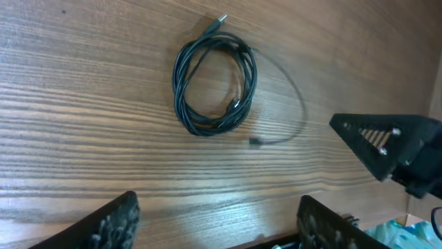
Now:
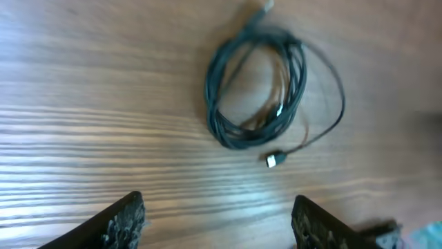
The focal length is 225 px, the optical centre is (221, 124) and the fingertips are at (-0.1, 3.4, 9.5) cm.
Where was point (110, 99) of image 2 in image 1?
[91, 84]
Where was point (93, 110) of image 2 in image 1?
[75, 92]
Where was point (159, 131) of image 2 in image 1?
[133, 115]
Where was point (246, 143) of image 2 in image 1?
[209, 131]
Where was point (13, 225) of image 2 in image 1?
out of view
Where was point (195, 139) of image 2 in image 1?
[165, 125]
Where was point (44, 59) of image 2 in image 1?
[36, 46]
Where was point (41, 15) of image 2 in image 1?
[37, 13]
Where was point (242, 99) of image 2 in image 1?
[204, 93]
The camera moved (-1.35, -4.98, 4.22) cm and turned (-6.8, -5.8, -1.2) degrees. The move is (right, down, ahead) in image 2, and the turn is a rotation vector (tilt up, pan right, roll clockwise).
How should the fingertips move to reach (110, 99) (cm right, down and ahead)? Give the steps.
Same point in image 1: (91, 84)
Lens distortion: small
Corrected for the turn = (91, 84) rotated by (6.8, 5.8, 1.2) degrees = (118, 56)
Parallax in y = 56 - 99 = -43 px
Pixels from centre = 56 - 124 = -68 px
Depth = (focal length * move down - pixels from centre * move ahead) / parallax = (225 * (-4.98) - (-68) * 4.22) / (-43) = (-1120.5 - (-286.96)) / (-43) = -833.54 / (-43) = 19.4 cm
Right of the camera = (x - centre x) * depth / focal length = (110 - 221) * 19.4 / 225 = -9.6 cm
Down from the camera = (y - centre y) * depth / focal length = (99 - 124) * 19.4 / 225 = -2.2 cm
Offset = (right, down, depth) - fingertips = (-9.6, -2.2, 19.4) - (-0.1, 3.4, 9.5) = (-9.5, -5.6, 9.9) cm
If I closed now, would that point be between the fingertips? no
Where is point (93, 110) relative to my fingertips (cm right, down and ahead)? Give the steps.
Same point in image 1: (75, 92)
Lens distortion: small
Corrected for the turn = (75, 92) rotated by (6.8, 5.8, 1.2) degrees = (103, 64)
Parallax in y = 64 - 110 = -46 px
Pixels from centre = 64 - 124 = -60 px
Depth = (focal length * move down - pixels from centre * move ahead) / parallax = (225 * (-4.98) - (-60) * 4.22) / (-46) = (-1120.5 - (-253.2)) / (-46) = -867.3 / (-46) = 18.9 cm
Right of the camera = (x - centre x) * depth / focal length = (93 - 221) * 18.9 / 225 = -10.8 cm
Down from the camera = (y - centre y) * depth / focal length = (110 - 124) * 18.9 / 225 = -1.2 cm
Offset = (right, down, depth) - fingertips = (-10.8, -1.2, 18.9) - (-0.1, 3.4, 9.5) = (-10.7, -4.6, 9.4) cm
If I closed now, would that point be between the fingertips? no
